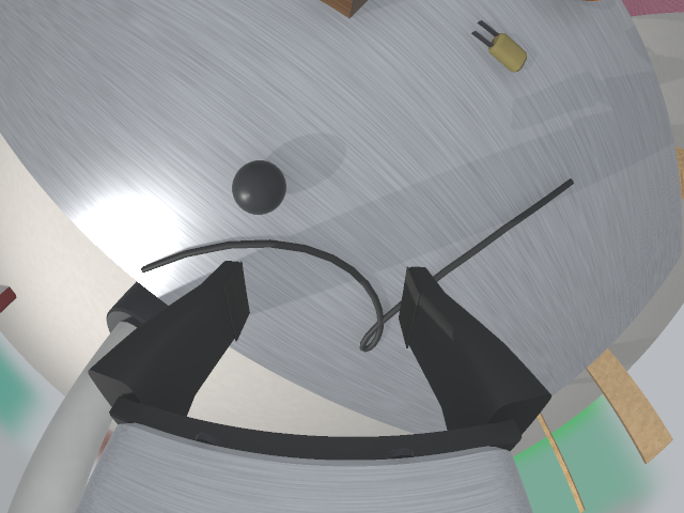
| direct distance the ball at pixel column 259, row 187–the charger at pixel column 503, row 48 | 211 millimetres |
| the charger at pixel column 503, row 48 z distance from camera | 144 millimetres |
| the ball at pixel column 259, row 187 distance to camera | 171 millimetres |
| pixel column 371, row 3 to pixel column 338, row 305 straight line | 263 millimetres |
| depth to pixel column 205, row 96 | 173 millimetres |
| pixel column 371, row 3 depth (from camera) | 144 millimetres |
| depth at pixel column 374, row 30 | 155 millimetres |
